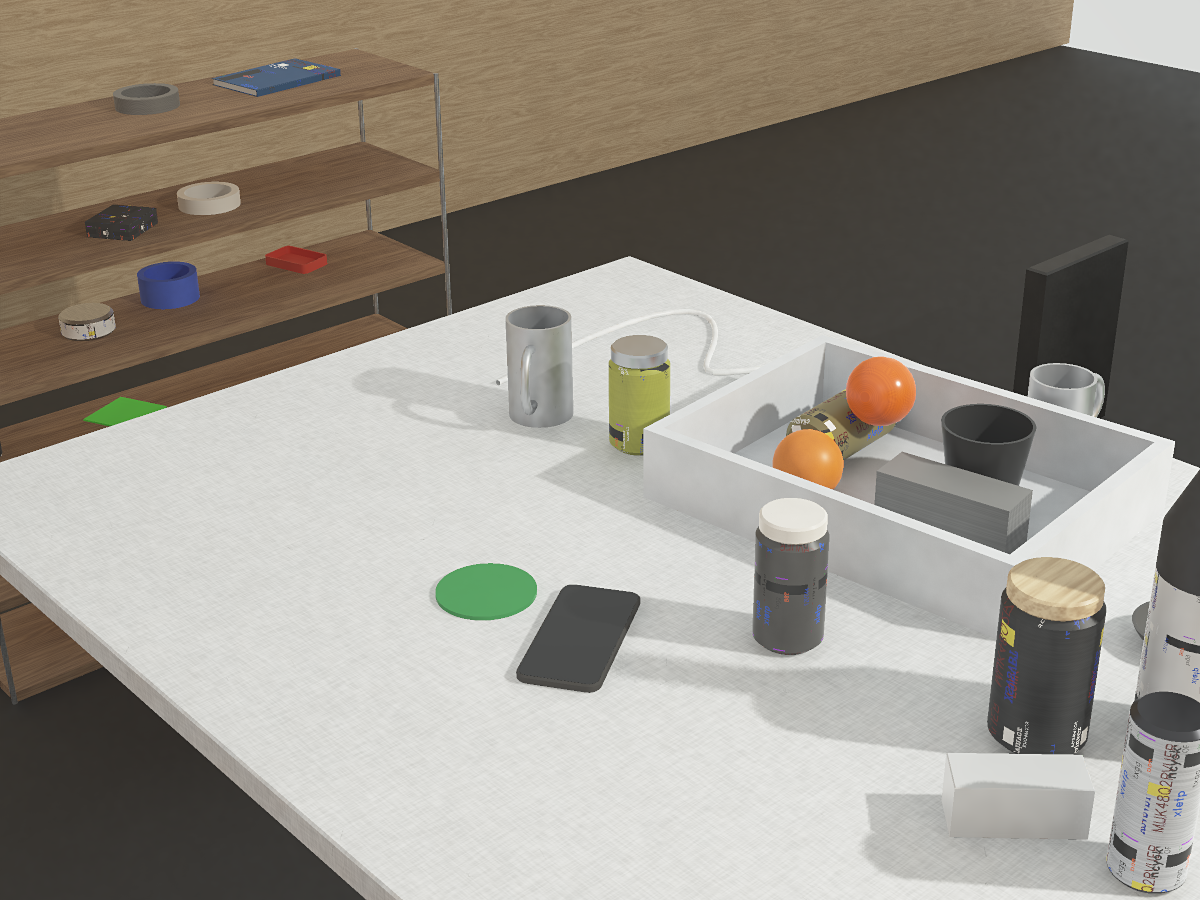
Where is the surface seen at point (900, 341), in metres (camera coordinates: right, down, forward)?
(0.708, -0.256, 3.943)

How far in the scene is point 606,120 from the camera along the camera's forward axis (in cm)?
509.7

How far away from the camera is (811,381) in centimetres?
179.4

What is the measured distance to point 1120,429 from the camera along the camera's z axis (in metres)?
1.596

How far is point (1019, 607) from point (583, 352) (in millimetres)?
843

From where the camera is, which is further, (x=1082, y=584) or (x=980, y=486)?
(x=980, y=486)

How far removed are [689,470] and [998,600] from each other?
0.330 metres

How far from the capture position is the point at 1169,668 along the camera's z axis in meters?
1.225

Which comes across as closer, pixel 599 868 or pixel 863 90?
pixel 599 868

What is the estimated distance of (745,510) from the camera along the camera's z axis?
61.32 inches

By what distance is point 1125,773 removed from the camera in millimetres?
1111

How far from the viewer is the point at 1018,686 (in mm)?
1241

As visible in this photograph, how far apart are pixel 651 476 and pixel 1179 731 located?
2.159 ft

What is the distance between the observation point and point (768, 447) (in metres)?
1.731

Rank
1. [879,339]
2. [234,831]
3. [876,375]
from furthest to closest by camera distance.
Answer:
[879,339]
[234,831]
[876,375]

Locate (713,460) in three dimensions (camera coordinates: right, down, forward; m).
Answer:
(0.106, 0.010, 1.563)

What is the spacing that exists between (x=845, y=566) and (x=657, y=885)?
440 millimetres
